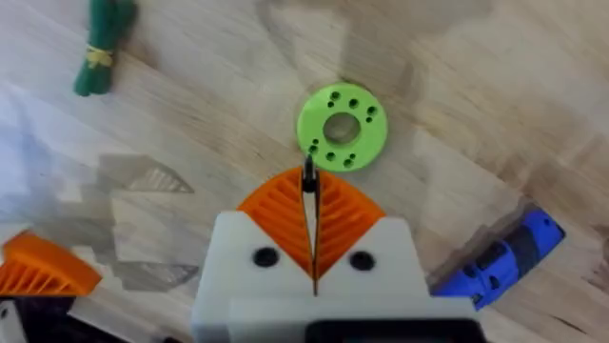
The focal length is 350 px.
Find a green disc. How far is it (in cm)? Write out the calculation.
Pixel: (341, 100)
Edge pixels: (311, 96), (373, 158)
Apparent span = sqrt((373 - 311)**2 + (158 - 96)**2) = 88 px
Actual span ~ 8.8 cm
Distance from the camera = focal length * actual span / apparent span = 350 * 8.8 / 88 = 35.0 cm
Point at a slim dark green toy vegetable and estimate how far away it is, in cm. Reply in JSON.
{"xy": [89, 81], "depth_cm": 32.7}
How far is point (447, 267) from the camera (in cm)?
41.7
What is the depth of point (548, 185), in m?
0.376
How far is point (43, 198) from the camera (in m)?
0.404
